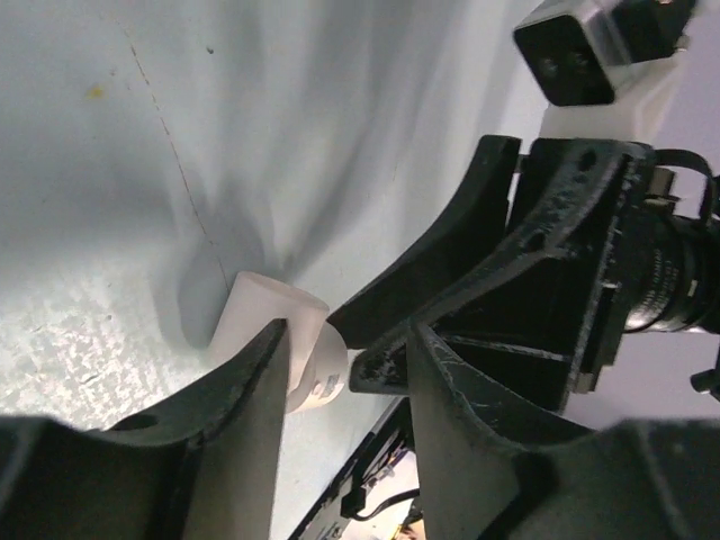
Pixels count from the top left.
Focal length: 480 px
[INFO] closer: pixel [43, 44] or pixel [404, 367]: pixel [43, 44]
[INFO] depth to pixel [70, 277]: 111 mm
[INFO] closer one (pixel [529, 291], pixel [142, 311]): pixel [142, 311]
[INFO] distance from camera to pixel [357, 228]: 229 mm
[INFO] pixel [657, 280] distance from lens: 188 mm
